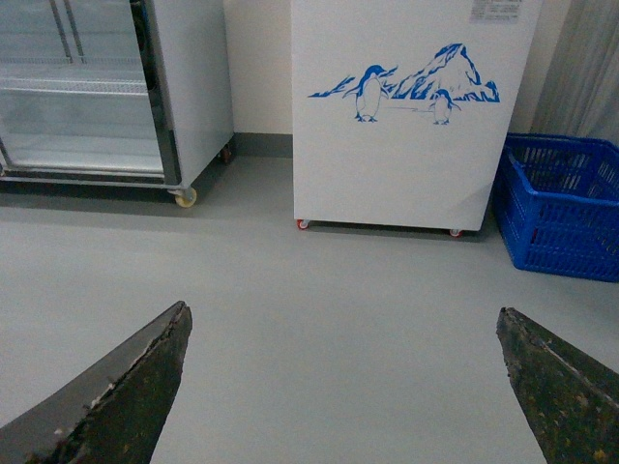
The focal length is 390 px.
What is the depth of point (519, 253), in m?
0.89
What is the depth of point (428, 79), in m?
0.80
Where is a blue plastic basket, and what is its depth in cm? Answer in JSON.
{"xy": [555, 232], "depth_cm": 84.2}
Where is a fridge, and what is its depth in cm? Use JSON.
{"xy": [404, 84], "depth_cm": 80.8}
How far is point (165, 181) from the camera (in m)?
1.00
